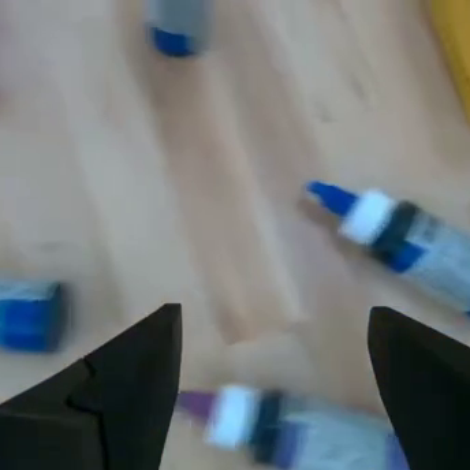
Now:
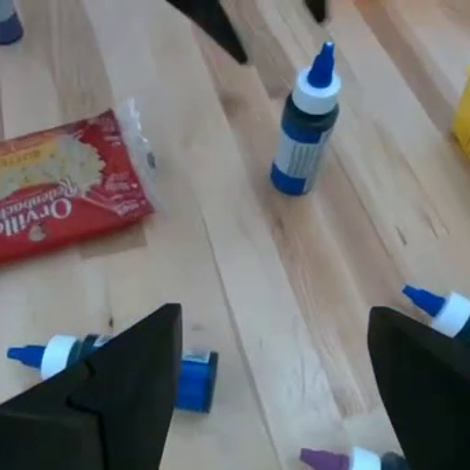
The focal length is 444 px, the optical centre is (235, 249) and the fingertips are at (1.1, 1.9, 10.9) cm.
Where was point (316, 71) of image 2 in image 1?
out of view
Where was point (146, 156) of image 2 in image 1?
out of view
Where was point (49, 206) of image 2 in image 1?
out of view
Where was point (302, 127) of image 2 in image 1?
out of view
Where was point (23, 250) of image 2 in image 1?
out of view
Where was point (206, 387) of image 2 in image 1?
[50, 324]
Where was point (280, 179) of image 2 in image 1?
[159, 36]
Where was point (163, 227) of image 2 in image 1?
[2, 112]
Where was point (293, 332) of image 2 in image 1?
[174, 243]
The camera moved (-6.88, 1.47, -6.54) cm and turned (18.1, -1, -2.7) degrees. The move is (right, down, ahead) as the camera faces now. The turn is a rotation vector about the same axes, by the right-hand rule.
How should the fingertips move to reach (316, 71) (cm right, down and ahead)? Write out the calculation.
Match in image 1: out of view, so can't triangulate
Depth by eye ≈ 25.8 cm
Right of the camera = (x - centre x) × depth / focal length = (316 - 235) × 25.8 / 444 = 4.7 cm
Down from the camera = (y - centre y) × depth / focal length = (71 - 249) × 25.8 / 444 = -10.3 cm
From the fingertips = (right, down, depth) - fingertips = (4.7, -10.3, 25.8) - (1.1, 1.9, 10.9) = (3.6, -12.2, 14.9) cm
If I closed now, would that point be between the fingertips? no
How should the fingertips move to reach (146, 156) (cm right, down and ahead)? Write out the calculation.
Match in image 1: out of view, so can't triangulate
Depth by eye ≈ 34.1 cm
Right of the camera = (x - centre x) × depth / focal length = (146 - 235) × 34.1 / 444 = -6.8 cm
Down from the camera = (y - centre y) × depth / focal length = (156 - 249) × 34.1 / 444 = -7.1 cm
From the fingertips = (right, down, depth) - fingertips = (-6.8, -7.1, 34.1) - (1.1, 1.9, 10.9) = (-7.9, -9.0, 23.2) cm
If I closed now, would that point be between the fingertips? no
